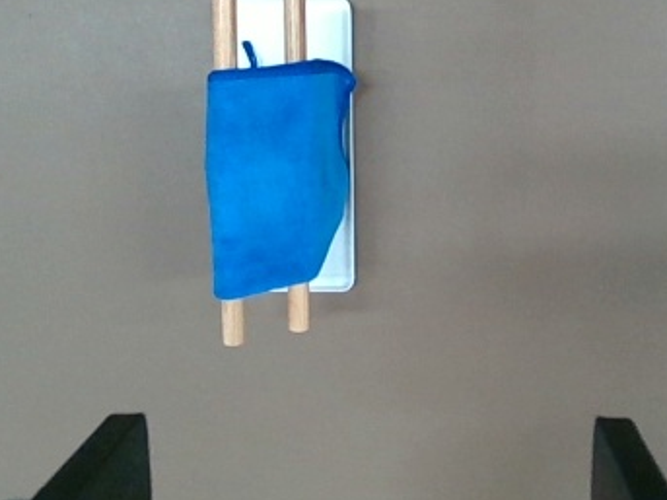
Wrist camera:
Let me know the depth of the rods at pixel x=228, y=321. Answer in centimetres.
53.5 cm or so.
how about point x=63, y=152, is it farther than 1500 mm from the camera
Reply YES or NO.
NO.
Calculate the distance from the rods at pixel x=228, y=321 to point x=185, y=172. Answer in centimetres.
I'd say 16.3 cm.
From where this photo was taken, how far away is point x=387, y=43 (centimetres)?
About 59.9 cm.
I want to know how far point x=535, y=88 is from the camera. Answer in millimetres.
It's about 593 mm away.
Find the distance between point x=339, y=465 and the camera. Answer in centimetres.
The depth is 68.1 cm.
